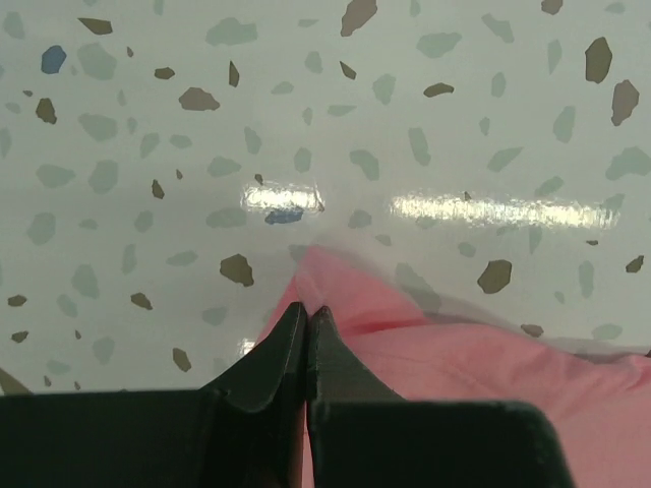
1. The spot at pixel 636,167: more than 37 cm from the lens or not?
nope
2. The spot at pixel 485,155: more than 9 cm from the lens or not?
yep
3. The spot at pixel 449,307: more than 30 cm from the lens or not?
nope
4. The spot at pixel 369,268: more than 43 cm from the lens or not?
nope
5. The spot at pixel 130,456: more than 2 cm from the lens or not?
yep
6. The spot at pixel 629,168: more than 40 cm from the lens or not?
nope
